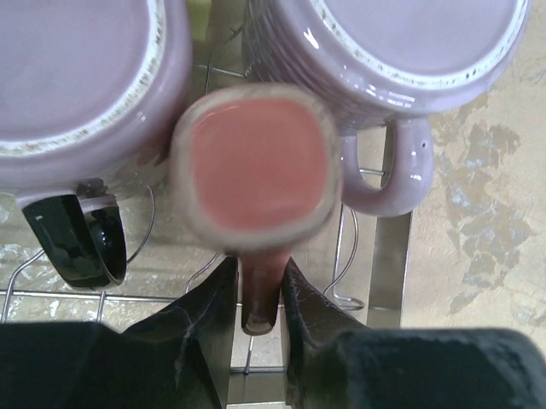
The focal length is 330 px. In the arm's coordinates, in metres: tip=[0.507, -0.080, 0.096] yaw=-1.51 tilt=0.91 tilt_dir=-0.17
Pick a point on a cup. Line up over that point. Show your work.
Cup: at (254, 174)
Spot straight below the gripper: (259, 263)
Error right in the image ~ -0.013 m
Error up in the image ~ 0.033 m
Image right, in the arm's axes = (cos(yaw), sin(yaw)) = (cos(-1.51), sin(-1.51)) = (0.061, -0.998)
Image up, in the arm's axes = (-sin(yaw), cos(yaw)) = (0.998, 0.061)
Move = error right * image right + error up * image up = -0.013 * (0.061, -0.998) + 0.033 * (0.998, 0.061) = (0.032, 0.015) m
New position = tip + move = (0.507, -0.080) + (0.032, 0.015) = (0.539, -0.065) m
Length of the move = sqrt(0.032**2 + 0.015**2) = 0.035 m
Already lined up (within 0.02 m)? 0.035 >= 0.02, so no
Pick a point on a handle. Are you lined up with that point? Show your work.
Handle: at (406, 187)
Spot straight below the gripper: (259, 263)
Error right in the image ~ 0.047 m
Error up in the image ~ 0.031 m
Image right, in the arm's axes = (cos(yaw), sin(yaw)) = (cos(-1.51), sin(-1.51)) = (0.061, -0.998)
Image up, in the arm's axes = (-sin(yaw), cos(yaw)) = (0.998, 0.061)
Move = error right * image right + error up * image up = 0.047 * (0.061, -0.998) + 0.031 * (0.998, 0.061) = (0.034, -0.045) m
New position = tip + move = (0.507, -0.080) + (0.034, -0.045) = (0.541, -0.125) m
Length of the move = sqrt(0.034**2 + (-0.045)**2) = 0.056 m
Lined up (within 0.02 m)? 0.056 >= 0.02, so no
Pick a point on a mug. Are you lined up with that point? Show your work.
Mug: at (95, 72)
Spot straight below the gripper: (259, 263)
Error right in the image ~ -0.056 m
Error up in the image ~ 0.055 m
Image right, in the arm's axes = (cos(yaw), sin(yaw)) = (cos(-1.51), sin(-1.51)) = (0.061, -0.998)
Image up, in the arm's axes = (-sin(yaw), cos(yaw)) = (0.998, 0.061)
Move = error right * image right + error up * image up = -0.056 * (0.061, -0.998) + 0.055 * (0.998, 0.061) = (0.051, 0.059) m
New position = tip + move = (0.507, -0.080) + (0.051, 0.059) = (0.558, -0.021) m
Length of the move = sqrt(0.051**2 + 0.059**2) = 0.078 m
Lined up (within 0.02 m)? 0.078 >= 0.02, so no
